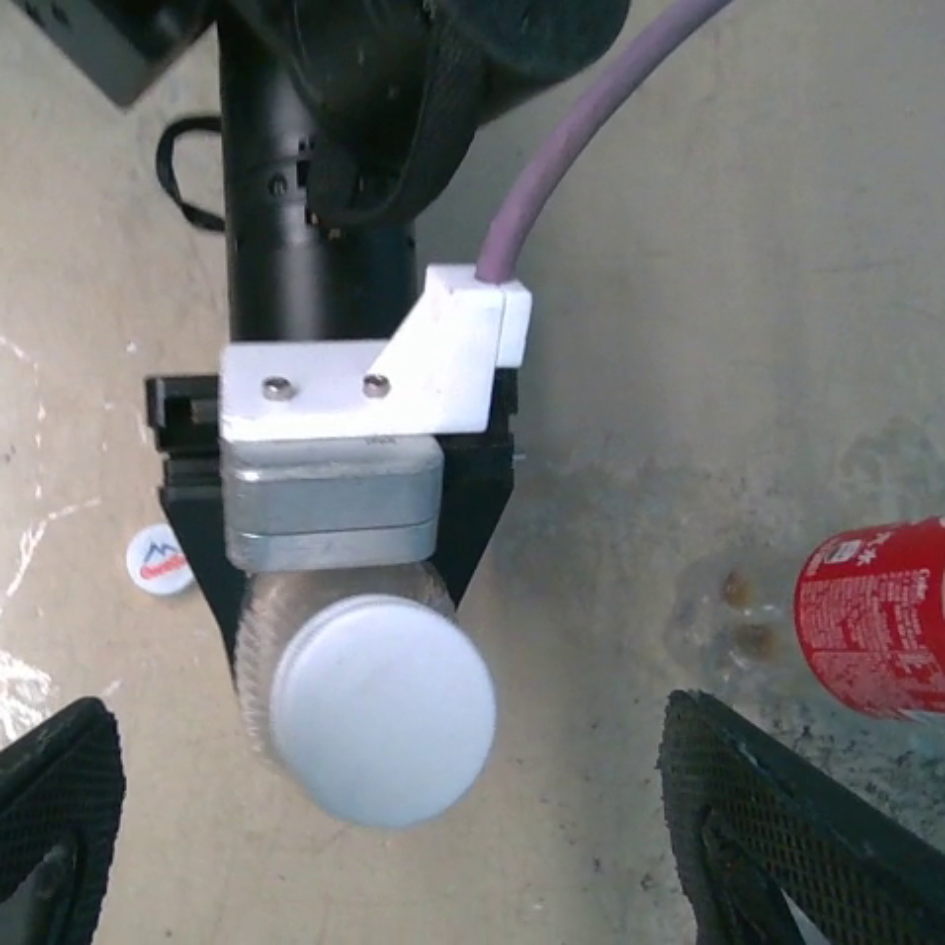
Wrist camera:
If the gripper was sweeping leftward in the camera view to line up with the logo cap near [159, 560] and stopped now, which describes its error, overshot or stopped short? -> Stopped short.
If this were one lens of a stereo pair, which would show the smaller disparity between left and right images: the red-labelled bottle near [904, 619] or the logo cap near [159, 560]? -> The logo cap.
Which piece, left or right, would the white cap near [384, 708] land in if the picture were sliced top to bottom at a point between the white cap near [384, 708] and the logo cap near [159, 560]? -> Right.
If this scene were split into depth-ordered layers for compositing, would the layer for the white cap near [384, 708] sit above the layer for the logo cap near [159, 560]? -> Yes.
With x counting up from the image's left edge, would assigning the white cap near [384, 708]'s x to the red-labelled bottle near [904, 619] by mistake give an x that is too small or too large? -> Too small.
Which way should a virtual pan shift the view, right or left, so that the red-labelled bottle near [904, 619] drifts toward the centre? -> Right.
